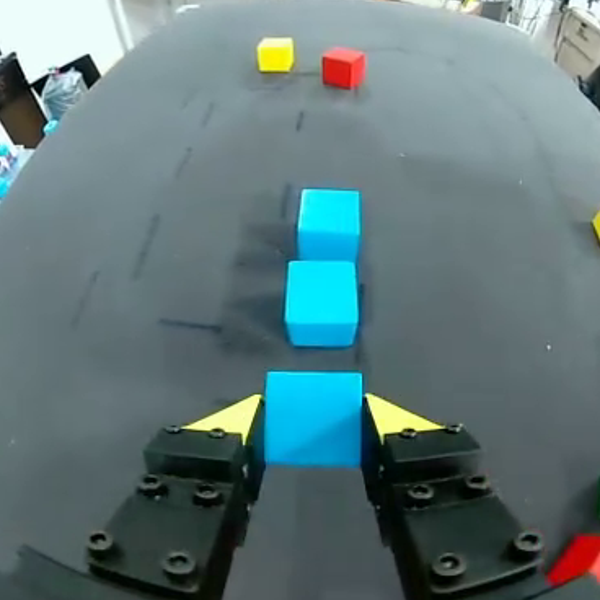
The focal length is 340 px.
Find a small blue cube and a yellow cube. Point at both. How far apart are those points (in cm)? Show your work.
Small blue cube: pixel (331, 212), depth: about 17.0 cm
Yellow cube: pixel (273, 49), depth: about 29.1 cm
Offset in the image plane: about 19.8 cm
Depth offset = 29.1 - 17.0 = 12.1 cm
Distance = sqrt(offset in the image plane^2 + depth offset^2) = sqrt(19.8^2 + 12.1^2) = 23.2 cm
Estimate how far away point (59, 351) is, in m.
0.160
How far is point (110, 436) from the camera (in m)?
0.137
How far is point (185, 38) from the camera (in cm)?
40.3
